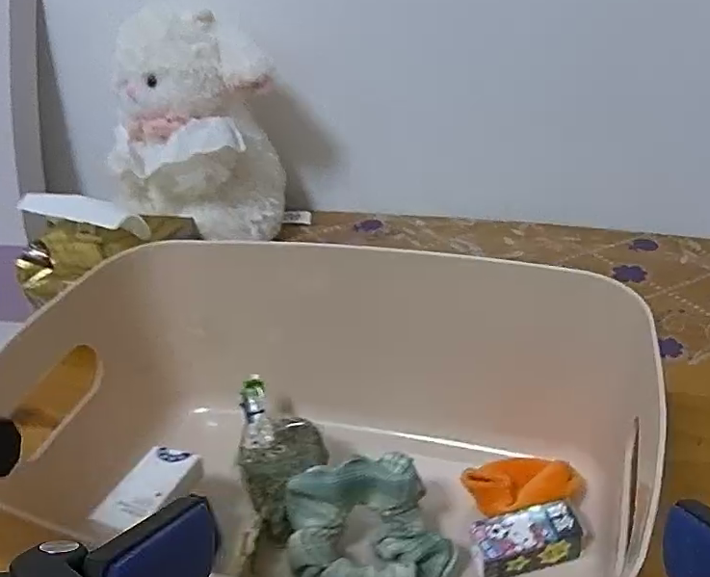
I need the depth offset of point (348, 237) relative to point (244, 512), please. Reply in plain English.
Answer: The range offset of point (348, 237) beyond point (244, 512) is 28.2 cm.
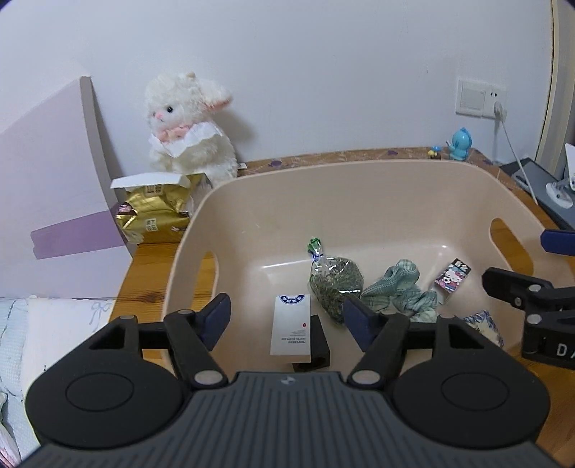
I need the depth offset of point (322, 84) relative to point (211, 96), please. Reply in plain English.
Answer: The range offset of point (322, 84) beyond point (211, 96) is 7.8 cm.
